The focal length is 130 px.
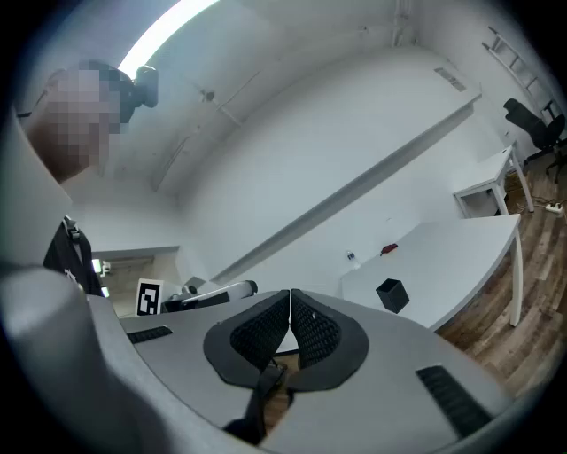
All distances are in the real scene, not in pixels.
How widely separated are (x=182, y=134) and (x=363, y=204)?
6.618ft

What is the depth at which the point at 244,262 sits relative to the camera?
4.315ft

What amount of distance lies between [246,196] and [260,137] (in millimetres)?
600

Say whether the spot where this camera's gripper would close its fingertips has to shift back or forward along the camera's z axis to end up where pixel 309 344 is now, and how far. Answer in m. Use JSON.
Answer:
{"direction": "back", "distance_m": 0.035}

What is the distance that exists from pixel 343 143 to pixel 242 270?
151.6cm

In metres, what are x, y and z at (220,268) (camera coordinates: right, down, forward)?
(-0.685, 0.466, 1.304)

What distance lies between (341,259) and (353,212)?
0.402 metres

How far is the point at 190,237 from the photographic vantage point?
1.468m

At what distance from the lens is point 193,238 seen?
1.449 meters

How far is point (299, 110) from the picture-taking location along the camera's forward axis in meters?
1.057

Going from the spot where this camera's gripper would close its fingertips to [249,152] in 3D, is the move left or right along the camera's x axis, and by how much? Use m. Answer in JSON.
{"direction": "left", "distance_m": 0.339}

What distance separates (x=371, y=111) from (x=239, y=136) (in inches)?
52.06

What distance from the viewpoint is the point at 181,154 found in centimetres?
129.0

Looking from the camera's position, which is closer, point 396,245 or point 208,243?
point 396,245

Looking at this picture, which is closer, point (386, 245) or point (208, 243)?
point (386, 245)

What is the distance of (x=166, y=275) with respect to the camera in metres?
1.344

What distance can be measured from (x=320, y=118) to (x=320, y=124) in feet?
0.245

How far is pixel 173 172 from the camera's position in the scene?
1381 mm

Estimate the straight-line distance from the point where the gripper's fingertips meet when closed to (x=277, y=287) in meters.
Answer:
1.241

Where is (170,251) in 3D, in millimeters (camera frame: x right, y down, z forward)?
(-1405, 332, 1339)

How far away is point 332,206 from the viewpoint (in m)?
1.071

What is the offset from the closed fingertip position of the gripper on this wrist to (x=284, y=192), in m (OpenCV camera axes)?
(0.008, -0.310, 0.967)

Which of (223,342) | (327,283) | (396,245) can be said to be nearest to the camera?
(223,342)

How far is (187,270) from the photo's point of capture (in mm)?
1411

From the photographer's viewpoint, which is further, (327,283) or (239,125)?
(239,125)

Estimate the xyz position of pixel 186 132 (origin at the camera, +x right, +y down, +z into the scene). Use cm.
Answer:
(-112.4, -105.1, 114.7)

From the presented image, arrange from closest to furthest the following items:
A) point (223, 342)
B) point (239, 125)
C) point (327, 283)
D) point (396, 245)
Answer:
point (223, 342) < point (396, 245) < point (327, 283) < point (239, 125)
